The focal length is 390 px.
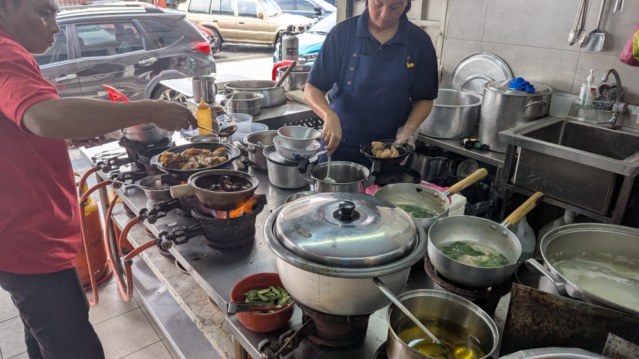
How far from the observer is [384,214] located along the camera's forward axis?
4.04ft

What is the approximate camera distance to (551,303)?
1006 millimetres

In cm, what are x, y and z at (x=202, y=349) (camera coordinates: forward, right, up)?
(232, -69, -100)

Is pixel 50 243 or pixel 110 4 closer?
pixel 50 243

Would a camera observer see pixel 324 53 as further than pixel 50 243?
Yes

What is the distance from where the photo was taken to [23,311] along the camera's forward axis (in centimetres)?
186

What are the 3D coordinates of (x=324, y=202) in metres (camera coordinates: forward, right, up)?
(1.28, 0.02, -0.08)

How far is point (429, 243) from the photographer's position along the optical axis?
4.40 ft

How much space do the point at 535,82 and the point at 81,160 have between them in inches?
222

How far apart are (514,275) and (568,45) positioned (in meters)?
2.62

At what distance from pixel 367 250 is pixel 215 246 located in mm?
997

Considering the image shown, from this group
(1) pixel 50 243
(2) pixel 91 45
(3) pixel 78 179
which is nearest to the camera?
(1) pixel 50 243

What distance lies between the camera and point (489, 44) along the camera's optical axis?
11.9 feet

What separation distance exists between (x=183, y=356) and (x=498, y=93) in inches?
113

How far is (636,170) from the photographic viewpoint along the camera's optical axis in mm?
2248

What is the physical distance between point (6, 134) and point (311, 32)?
25.9 ft

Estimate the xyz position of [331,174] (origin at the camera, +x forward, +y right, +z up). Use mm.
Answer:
(2100, 67, 29)

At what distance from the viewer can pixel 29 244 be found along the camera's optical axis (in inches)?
68.3

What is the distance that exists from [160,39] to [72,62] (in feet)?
4.05

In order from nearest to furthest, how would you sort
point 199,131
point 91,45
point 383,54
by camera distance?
point 383,54 → point 199,131 → point 91,45

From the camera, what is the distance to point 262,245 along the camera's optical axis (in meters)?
1.88

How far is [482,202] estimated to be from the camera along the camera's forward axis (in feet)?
9.34

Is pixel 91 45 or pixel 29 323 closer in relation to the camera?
pixel 29 323
